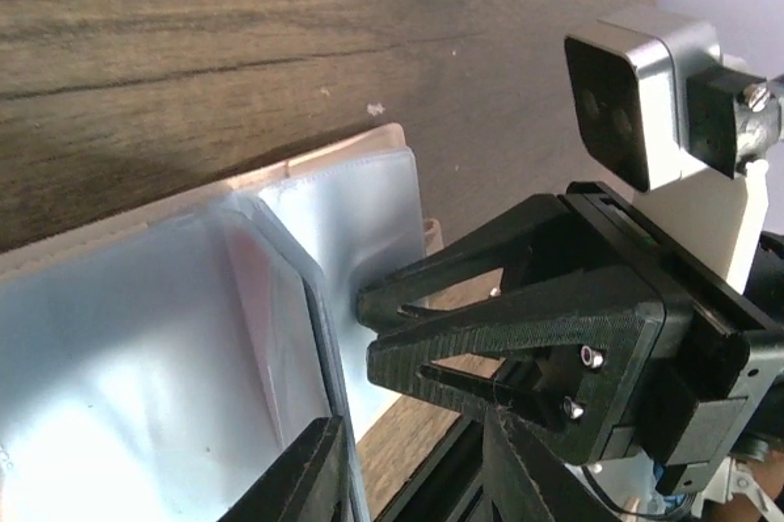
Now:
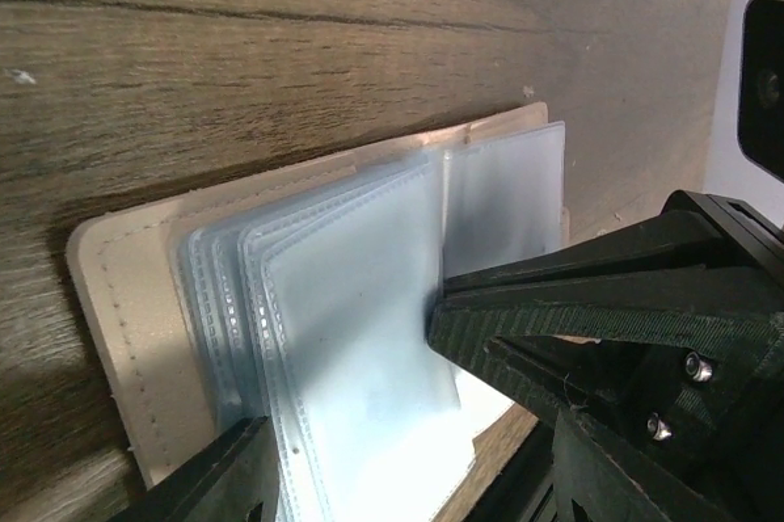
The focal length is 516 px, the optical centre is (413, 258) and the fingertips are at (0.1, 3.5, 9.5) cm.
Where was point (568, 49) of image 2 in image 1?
[425, 58]
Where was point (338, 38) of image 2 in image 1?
[94, 105]
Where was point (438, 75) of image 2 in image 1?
[242, 116]
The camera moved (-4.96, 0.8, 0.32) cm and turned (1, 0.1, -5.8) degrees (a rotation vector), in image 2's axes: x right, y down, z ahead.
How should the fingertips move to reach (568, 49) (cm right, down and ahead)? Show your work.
Match in image 1: (425, 58)
Lens distortion: small
Corrected for the turn = (425, 58) rotated by (-1, -0.1, 5.8) degrees = (444, 70)
Disparity in x = 444 − 568 = -124 px
Pixels from centre = 444 − 413 = 31 px
Depth = (focal length × move right − pixels from centre × move ahead) / disparity = (516 × (-4.96) − 31 × 0.32) / (-124) = (-2559.36 − 9.92) / (-124) = -2569.28 / (-124) = 20.7 cm
Right of the camera = (x − centre x) × depth / focal length = (568 − 413) × 20.7 / 516 = 6.2 cm
Down from the camera = (y − centre y) × depth / focal length = (49 − 258) × 20.7 / 516 = -8.4 cm
Offset = (right, down, depth) − fingertips = (6.2, -8.4, 20.7) − (0.1, 3.5, 9.5) = (6.1, -11.9, 11.2) cm
If I closed now, would that point be between the fingertips? no
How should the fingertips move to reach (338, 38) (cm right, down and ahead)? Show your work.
Match in image 1: (94, 105)
Lens distortion: small
Corrected for the turn = (94, 105) rotated by (-1, -0.1, 5.8) degrees = (111, 83)
Disparity in x = 111 − 338 = -227 px
Pixels from centre = 111 − 413 = -302 px
Depth = (focal length × move right − pixels from centre × move ahead) / disparity = (516 × (-4.96) − (-302) × 0.32) / (-227) = (-2559.36 − (-96.64)) / (-227) = -2462.72 / (-227) = 10.8 cm
Right of the camera = (x − centre x) × depth / focal length = (338 − 413) × 10.8 / 516 = -1.6 cm
Down from the camera = (y − centre y) × depth / focal length = (38 − 258) × 10.8 / 516 = -4.6 cm
Offset = (right, down, depth) − fingertips = (-1.6, -4.6, 10.8) − (0.1, 3.5, 9.5) = (-1.7, -8.1, 1.3) cm
If I closed now, would that point be between the fingertips? no
